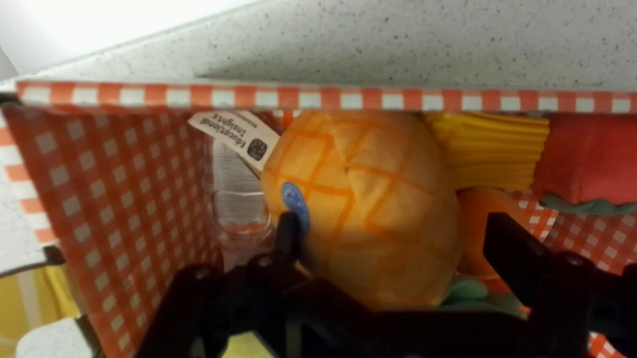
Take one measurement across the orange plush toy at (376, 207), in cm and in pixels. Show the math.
Real size ≈ 8.1 cm
Edges: (272, 214), (458, 203)
Size in pixels = sqrt((458 - 272)^2 + (214 - 203)^2) = 186 px
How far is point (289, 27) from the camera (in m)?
0.174
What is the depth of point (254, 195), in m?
0.210
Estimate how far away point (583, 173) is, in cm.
16.0
